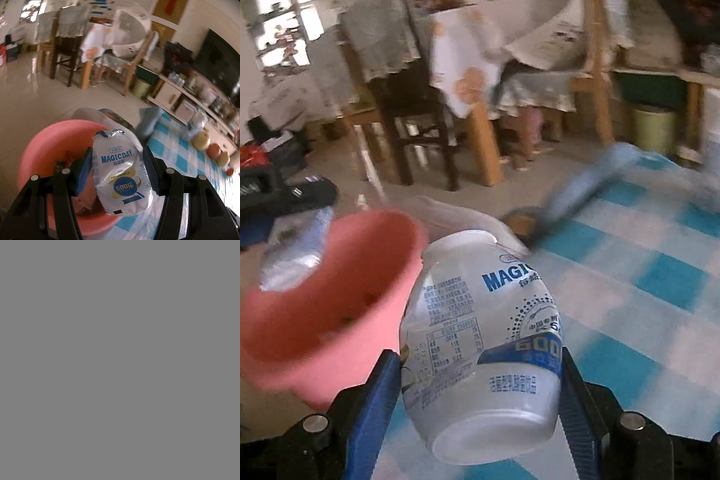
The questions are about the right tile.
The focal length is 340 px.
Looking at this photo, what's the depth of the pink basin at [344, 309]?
The estimated depth of the pink basin at [344, 309] from the camera is 41.0 centimeters.
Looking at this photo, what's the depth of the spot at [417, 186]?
The estimated depth of the spot at [417, 186] from the camera is 167.6 centimeters.
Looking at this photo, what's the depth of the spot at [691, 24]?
The estimated depth of the spot at [691, 24] from the camera is 89.6 centimeters.
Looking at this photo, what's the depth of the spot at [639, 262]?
The estimated depth of the spot at [639, 262] from the camera is 28.9 centimeters.
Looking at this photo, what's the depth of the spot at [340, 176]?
The estimated depth of the spot at [340, 176] from the camera is 223.0 centimeters.
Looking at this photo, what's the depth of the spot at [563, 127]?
The estimated depth of the spot at [563, 127] from the camera is 181.1 centimeters.
